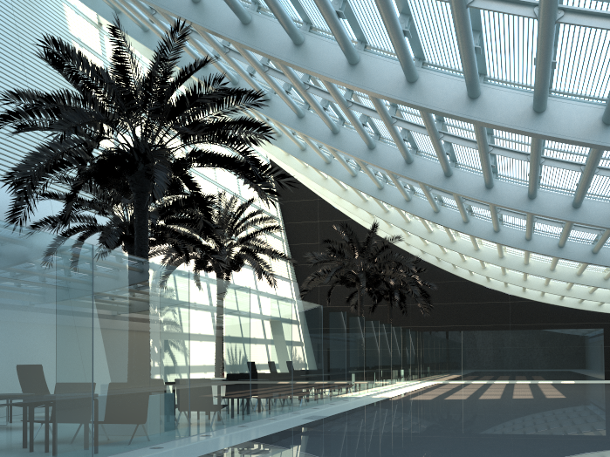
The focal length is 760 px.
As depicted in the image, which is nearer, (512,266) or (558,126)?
(558,126)

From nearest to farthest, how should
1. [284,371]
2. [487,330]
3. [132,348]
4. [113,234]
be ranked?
[132,348] → [284,371] → [113,234] → [487,330]

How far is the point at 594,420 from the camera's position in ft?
47.4

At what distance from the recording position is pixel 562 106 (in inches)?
434

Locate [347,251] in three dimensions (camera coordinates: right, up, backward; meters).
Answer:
(1.74, -0.97, -31.09)

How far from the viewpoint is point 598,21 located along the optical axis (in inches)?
322

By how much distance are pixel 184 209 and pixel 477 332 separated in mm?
23383

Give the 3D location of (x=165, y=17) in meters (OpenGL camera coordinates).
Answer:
(-2.72, 4.08, -15.62)

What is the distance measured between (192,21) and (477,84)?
4.82m

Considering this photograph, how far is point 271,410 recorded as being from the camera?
51.5 feet

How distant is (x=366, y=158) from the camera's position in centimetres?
1805

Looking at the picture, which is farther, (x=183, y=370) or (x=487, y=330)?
(x=487, y=330)

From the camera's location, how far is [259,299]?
606 inches

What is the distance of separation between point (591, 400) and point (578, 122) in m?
12.9

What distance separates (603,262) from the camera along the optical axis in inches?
864

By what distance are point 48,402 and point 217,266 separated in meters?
16.7

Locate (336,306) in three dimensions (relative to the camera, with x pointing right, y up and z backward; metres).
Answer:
(1.79, -4.46, -43.11)

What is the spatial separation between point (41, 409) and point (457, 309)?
34985mm

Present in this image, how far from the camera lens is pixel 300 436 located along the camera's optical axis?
12.0 meters

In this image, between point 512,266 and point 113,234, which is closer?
point 113,234

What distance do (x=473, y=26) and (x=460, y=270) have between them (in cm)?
3208

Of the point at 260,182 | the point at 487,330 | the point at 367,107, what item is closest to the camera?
the point at 260,182

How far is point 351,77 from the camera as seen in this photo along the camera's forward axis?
12.0 metres
